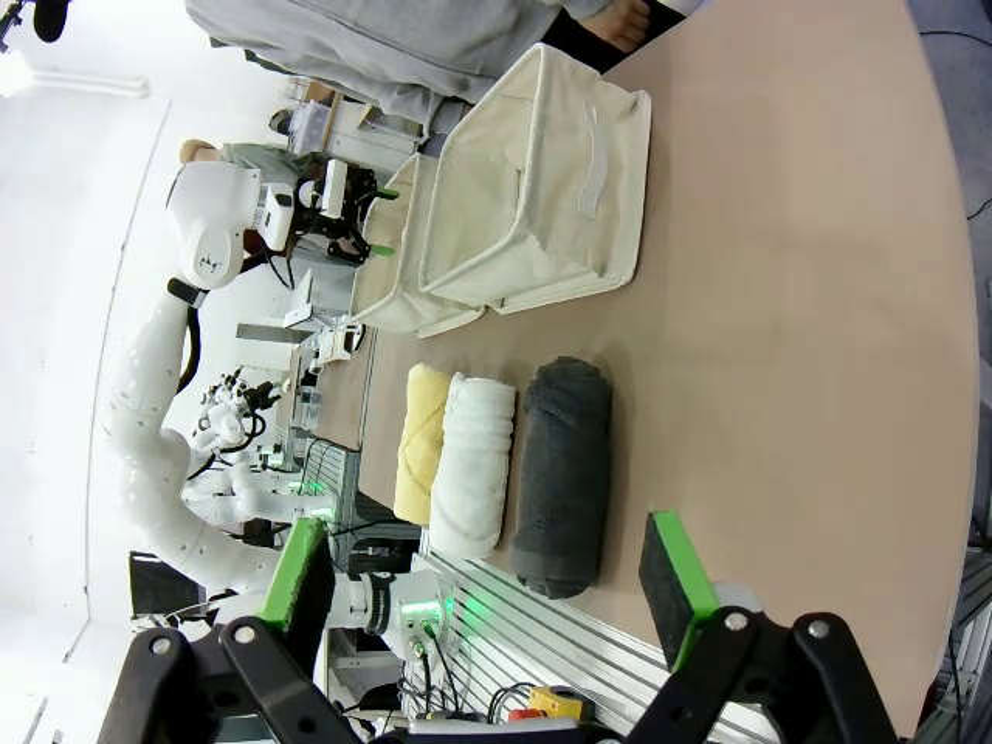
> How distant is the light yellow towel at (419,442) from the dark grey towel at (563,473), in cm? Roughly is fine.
35 centimetres
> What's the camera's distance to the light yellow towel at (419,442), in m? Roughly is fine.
0.77 metres
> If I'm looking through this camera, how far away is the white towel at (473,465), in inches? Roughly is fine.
25 inches
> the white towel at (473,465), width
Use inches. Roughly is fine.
3 inches
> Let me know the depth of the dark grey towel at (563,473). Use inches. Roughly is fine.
18 inches
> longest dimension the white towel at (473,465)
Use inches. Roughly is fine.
8 inches
